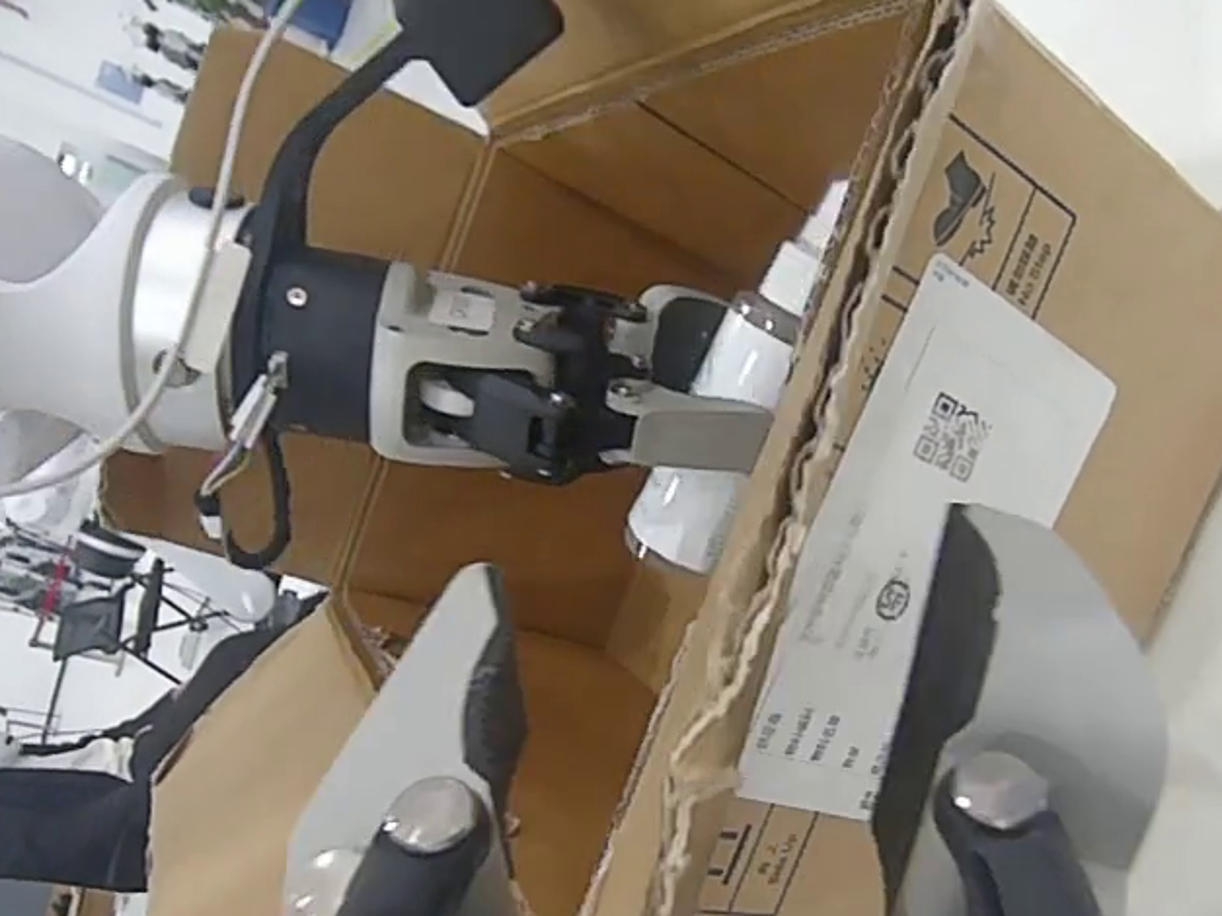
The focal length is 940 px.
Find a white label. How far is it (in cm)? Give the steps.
Location: (992, 412)
Edges: (798, 805), (1029, 319)
Apparent size = sqrt((1029 - 798)**2 + (805 - 319)**2) = 538 px
True size ~ 12.0 cm
Depth = focal length * true size / apparent size = 940 * 12.0 / 538 = 21.0 cm
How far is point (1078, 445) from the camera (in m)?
0.22
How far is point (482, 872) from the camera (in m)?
0.08
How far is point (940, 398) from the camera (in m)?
0.19
